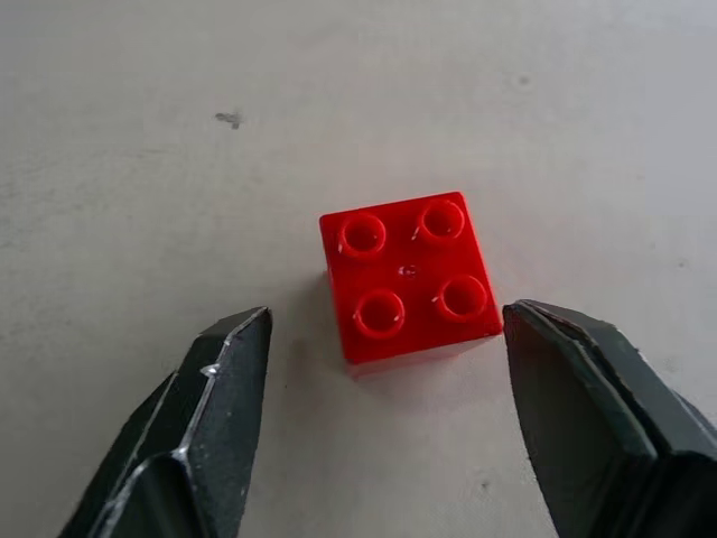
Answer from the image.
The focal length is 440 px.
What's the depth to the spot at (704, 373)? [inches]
Roughly 4.7 in.

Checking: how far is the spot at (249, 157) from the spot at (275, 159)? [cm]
I'd say 0.8 cm.

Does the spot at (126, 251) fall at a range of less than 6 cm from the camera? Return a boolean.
false

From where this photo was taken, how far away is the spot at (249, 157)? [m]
That's 0.137 m.

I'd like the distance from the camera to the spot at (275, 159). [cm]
The spot at (275, 159) sits about 13.7 cm away.

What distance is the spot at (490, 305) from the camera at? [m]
Looks like 0.092 m.

